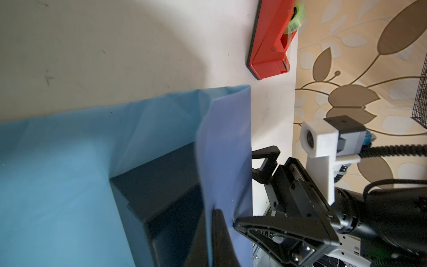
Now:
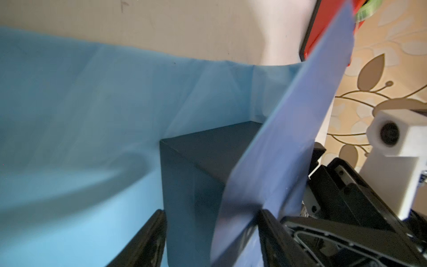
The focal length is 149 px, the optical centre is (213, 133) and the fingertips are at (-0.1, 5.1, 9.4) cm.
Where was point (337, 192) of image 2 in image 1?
[288, 188]
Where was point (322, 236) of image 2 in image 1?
[266, 229]
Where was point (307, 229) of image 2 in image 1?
[254, 226]
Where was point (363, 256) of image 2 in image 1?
[295, 239]
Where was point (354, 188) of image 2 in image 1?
[297, 183]
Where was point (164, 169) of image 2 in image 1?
[118, 203]
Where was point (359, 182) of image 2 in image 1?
[304, 177]
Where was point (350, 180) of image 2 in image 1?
[299, 176]
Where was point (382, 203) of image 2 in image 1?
[318, 193]
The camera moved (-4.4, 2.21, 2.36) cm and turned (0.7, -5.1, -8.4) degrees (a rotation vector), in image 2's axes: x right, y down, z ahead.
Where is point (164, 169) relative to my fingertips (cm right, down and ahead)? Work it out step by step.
Same point in image 1: (118, 203)
Lens distortion: small
Corrected for the turn = (118, 203) rotated by (-0.7, 5.1, 8.4) degrees = (127, 188)
Disparity in x = 127 - 164 = -37 px
Pixels from centre = 127 - 213 = -86 px
Depth = (focal length · move right - pixels from centre · move ahead) / disparity = (149 · (-4.4) - (-86) · 2.36) / (-37) = (-655.6 - (-202.96)) / (-37) = -452.64 / (-37) = 12.2 cm
Right of the camera = (x - centre x) · depth / focal length = (164 - 213) · 12.2 / 149 = -4.0 cm
Down from the camera = (y - centre y) · depth / focal length = (169 - 133) · 12.2 / 149 = 2.9 cm
Offset = (right, down, depth) - fingertips = (-4.0, 2.9, 12.2) - (-0.1, 5.1, 9.4) = (-3.9, -2.2, 2.8) cm
Between the fingers? no
